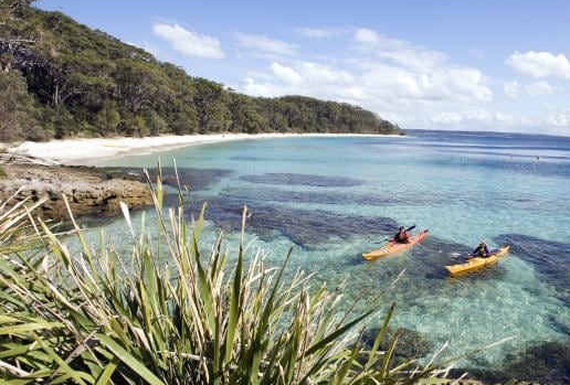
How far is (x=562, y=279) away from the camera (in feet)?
40.0

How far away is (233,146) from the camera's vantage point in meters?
64.6

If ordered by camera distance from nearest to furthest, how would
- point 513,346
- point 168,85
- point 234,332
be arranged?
point 234,332
point 513,346
point 168,85

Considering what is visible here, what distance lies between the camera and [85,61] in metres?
49.4

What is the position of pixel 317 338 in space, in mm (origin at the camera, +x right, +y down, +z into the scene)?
(222, 949, 2541)

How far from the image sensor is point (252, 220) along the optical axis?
60.8 ft

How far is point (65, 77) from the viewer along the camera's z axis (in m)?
48.3

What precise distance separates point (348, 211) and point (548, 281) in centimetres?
1083

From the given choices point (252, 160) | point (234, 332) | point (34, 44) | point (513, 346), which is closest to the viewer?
point (234, 332)

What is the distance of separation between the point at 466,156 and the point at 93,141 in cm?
6056

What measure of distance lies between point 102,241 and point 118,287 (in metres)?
0.34

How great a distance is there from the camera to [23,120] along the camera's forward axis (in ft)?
109

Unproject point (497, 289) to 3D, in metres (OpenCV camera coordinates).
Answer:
(6.48, 2.96, 11.25)

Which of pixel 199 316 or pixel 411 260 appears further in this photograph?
pixel 411 260

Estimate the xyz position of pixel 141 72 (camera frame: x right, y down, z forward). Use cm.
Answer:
(-1931, -1655, 5663)

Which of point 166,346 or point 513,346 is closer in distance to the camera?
point 166,346

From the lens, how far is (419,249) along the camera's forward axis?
14.6 meters

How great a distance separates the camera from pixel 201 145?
2441 inches

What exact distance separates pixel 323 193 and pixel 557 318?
17.7m

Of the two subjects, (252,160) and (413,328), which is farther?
(252,160)

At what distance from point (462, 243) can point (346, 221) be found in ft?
18.2

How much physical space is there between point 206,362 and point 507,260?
48.3 feet

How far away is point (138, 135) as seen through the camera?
5444 centimetres
